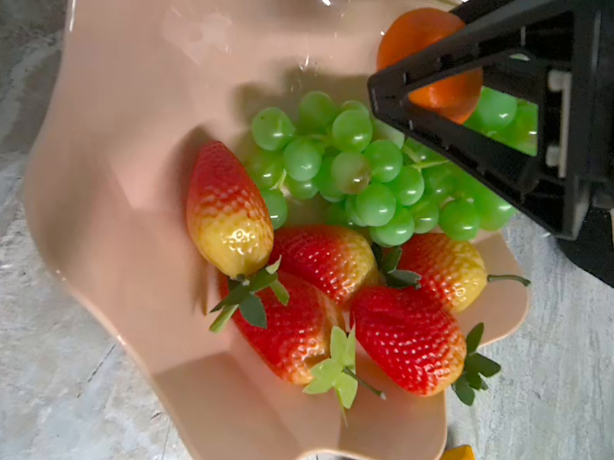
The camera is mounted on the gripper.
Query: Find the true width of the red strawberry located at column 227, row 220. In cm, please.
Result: 3.1 cm
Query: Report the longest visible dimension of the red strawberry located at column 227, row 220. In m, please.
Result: Around 0.048 m, longest side.
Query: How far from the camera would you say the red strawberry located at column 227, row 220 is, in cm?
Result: It's about 18.2 cm away.
